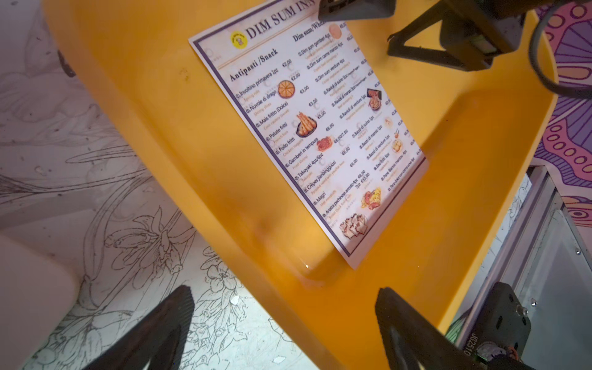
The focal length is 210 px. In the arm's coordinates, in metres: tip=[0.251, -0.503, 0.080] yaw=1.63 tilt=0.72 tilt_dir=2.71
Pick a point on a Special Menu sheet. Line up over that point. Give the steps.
Special Menu sheet: at (288, 67)
Where the gripper would land: (287, 299)
Offset right in the picture: about 0.023 m
Offset up in the picture: about 0.152 m
Picture right, in the arm's axes = (cos(yaw), sin(yaw)) = (cos(1.63), sin(1.63)) = (-0.059, 0.998)
Picture up, in the arm's axes = (-sin(yaw), cos(yaw)) = (-0.998, -0.059)
Move = offset right * picture right + offset up * picture up = 0.023 * (-0.059, 0.998) + 0.152 * (-0.998, -0.059) = (-0.153, 0.014) m
Target = tip + move = (0.251, -0.503) + (-0.153, 0.014) = (0.098, -0.489) m
Length of the move = sqrt((-0.153)^2 + 0.014^2) = 0.154 m
Lined up to begin with (within 0.02 m)? 0.154 >= 0.02, so no
